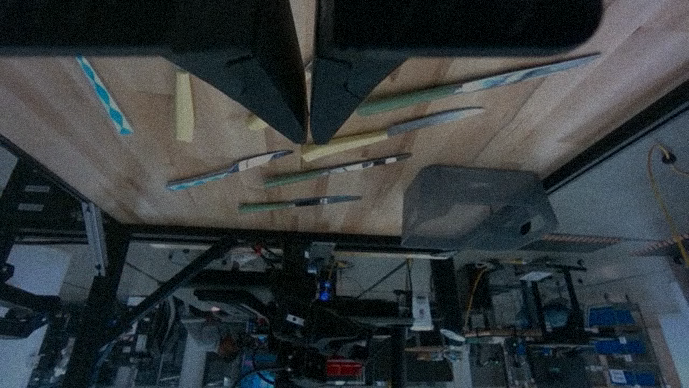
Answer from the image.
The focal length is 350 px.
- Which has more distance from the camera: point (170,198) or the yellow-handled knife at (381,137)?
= point (170,198)
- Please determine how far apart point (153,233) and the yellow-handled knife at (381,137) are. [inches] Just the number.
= 21.7
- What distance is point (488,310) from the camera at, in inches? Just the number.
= 176.5
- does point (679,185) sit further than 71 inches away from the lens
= yes
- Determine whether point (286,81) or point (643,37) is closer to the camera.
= point (286,81)
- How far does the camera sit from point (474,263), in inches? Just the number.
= 171.0
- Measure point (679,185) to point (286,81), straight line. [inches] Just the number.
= 135.7
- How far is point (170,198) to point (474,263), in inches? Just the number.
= 170.1
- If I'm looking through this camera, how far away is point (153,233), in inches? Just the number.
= 28.0
